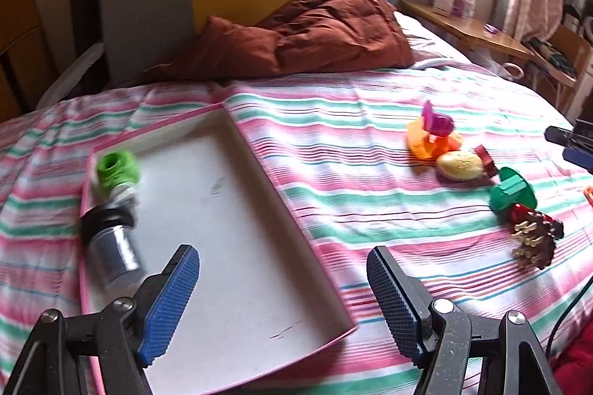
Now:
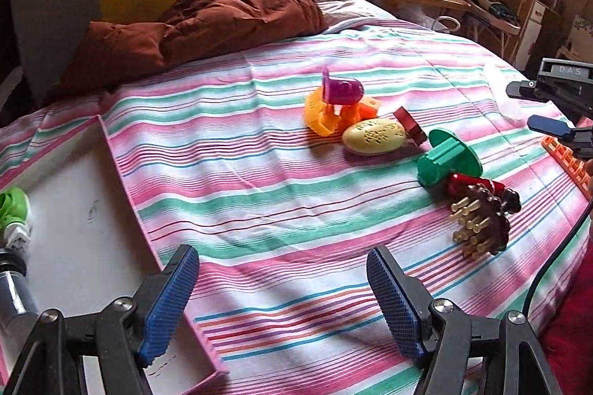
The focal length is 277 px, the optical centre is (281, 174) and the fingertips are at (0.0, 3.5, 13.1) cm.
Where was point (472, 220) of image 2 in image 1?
[529, 238]
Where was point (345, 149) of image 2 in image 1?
[438, 172]
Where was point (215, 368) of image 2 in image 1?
[347, 330]
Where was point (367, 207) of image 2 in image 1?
[453, 219]
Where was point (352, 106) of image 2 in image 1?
[444, 138]
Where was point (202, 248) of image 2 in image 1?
[332, 231]
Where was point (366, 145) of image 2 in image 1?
[456, 171]
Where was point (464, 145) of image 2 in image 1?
[526, 182]
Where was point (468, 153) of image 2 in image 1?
[528, 189]
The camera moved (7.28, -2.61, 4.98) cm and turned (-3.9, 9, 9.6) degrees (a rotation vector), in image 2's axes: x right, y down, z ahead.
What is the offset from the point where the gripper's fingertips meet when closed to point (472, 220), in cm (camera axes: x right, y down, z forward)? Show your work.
Match in image 1: (529, 238)
Lens distortion: large, but it has little effect on this depth
Without the rotation = (529, 238) rotated by (3.9, -9, -9.6) degrees = (463, 179)
Parallax in y = 179 − 220 = -41 px
Pixels from centre = 179 − 174 = 5 px
Depth = (focal length × move down − pixels from centre × move ahead) ÷ parallax = (277 × (-2.61) − 5 × 4.98) ÷ (-41) = (-722.97 − 24.9) ÷ (-41) = -747.87 ÷ (-41) = 18.2 cm
Right of the camera ≈ 15.3 cm
Down from the camera ≈ 3.7 cm
From the fingertips = (right, down, depth) − fingertips = (15.3, 3.7, 18.2) − (0.0, 3.5, 13.1) = (15.3, 0.2, 5.1) cm
Between the fingers? no
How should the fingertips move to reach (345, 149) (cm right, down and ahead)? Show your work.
Match in image 1: (438, 172)
Lens distortion: too large to triangulate
Depth by eye ≈ 28.1 cm
Right of the camera = (x − centre x) × depth ÷ focal length = (345 − 281) × 28.1 ÷ 277 = 6.5 cm
Down from the camera = (y − centre y) × depth ÷ focal length = (149 − 174) × 28.1 ÷ 277 = -2.5 cm
From the fingertips = (right, down, depth) − fingertips = (6.5, -2.5, 28.1) − (0.0, 3.5, 13.1) = (6.5, -6.0, 15.0) cm
Between the fingers? no
